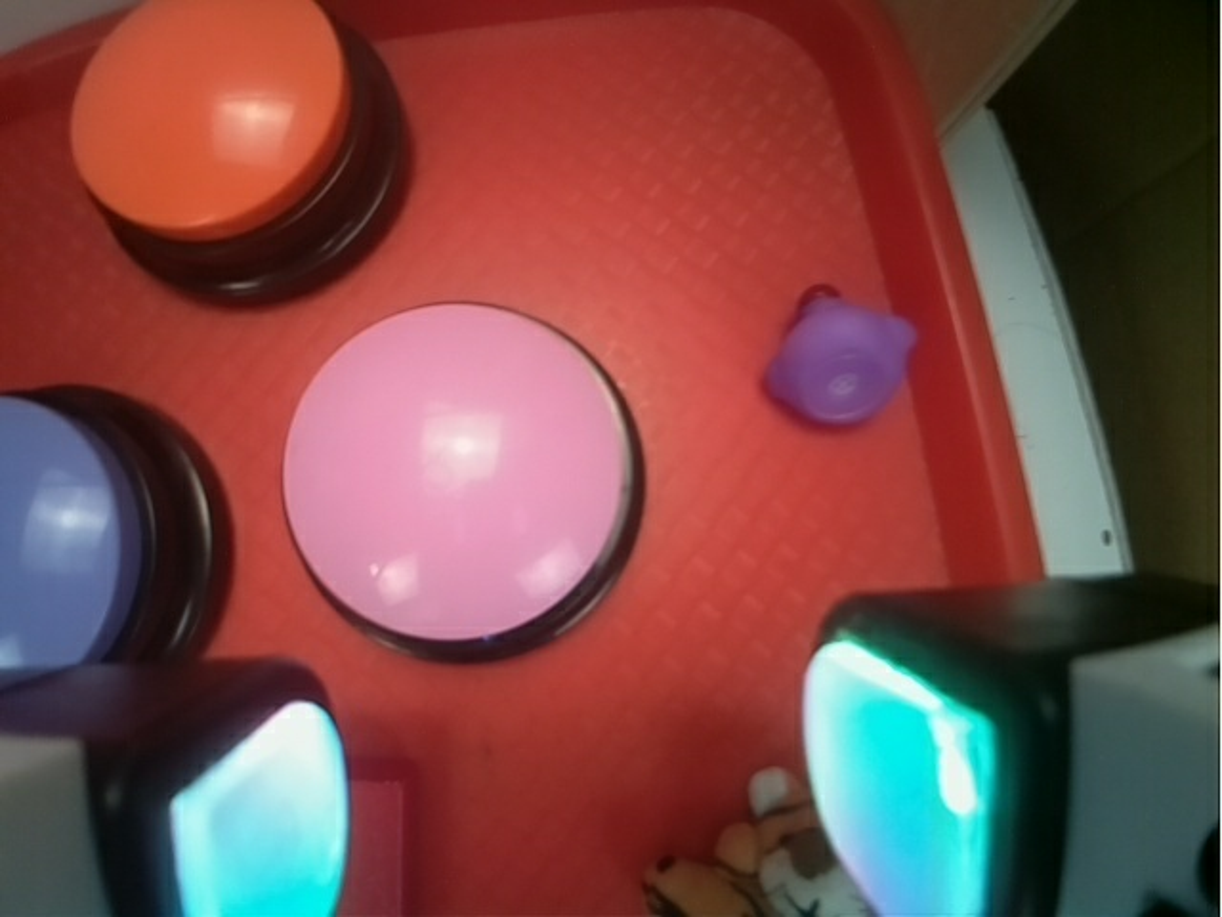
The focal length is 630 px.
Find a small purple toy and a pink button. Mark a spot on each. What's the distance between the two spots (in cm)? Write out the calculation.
Small purple toy: pixel (837, 367), depth ~ 15.0 cm
Pink button: pixel (464, 482), depth ~ 13.1 cm
Difference in the image plane ~ 9.0 cm
Depth difference = 15.0 - 13.1 = 1.9 cm
Total distance = sqrt(difference in the image plane**2 + depth difference**2) = sqrt(9.0**2 + 1.9**2) = 9.2 cm
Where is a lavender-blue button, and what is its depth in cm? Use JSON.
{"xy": [69, 511], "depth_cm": 12.6}
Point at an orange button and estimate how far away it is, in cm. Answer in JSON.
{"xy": [210, 109], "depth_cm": 13.9}
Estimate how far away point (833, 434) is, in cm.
17.0
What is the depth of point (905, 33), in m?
0.167
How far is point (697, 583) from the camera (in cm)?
16.2
